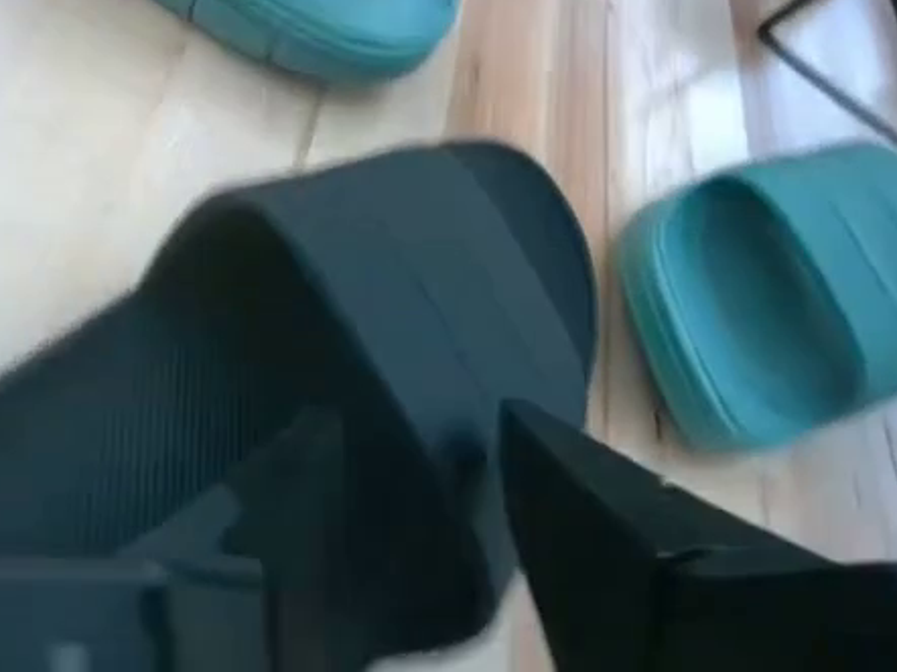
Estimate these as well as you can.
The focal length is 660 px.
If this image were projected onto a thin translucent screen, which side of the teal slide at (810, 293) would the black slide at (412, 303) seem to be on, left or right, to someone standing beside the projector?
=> left
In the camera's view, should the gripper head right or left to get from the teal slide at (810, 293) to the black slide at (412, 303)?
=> left
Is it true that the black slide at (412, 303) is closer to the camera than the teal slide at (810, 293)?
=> yes
